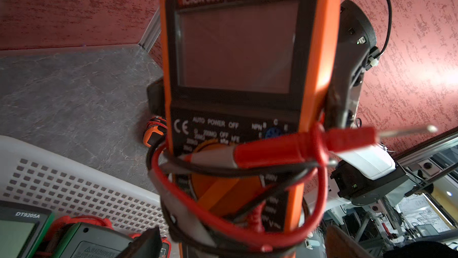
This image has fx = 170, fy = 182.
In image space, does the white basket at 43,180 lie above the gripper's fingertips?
yes
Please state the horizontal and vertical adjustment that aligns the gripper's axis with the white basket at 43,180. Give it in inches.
left by 11.2 inches; down by 2.8 inches
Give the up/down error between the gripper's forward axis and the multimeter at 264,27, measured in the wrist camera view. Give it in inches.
up by 3.7 inches
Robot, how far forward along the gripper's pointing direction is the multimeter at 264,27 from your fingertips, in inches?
~0.7 inches
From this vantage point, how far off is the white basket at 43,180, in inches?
~9.6 inches
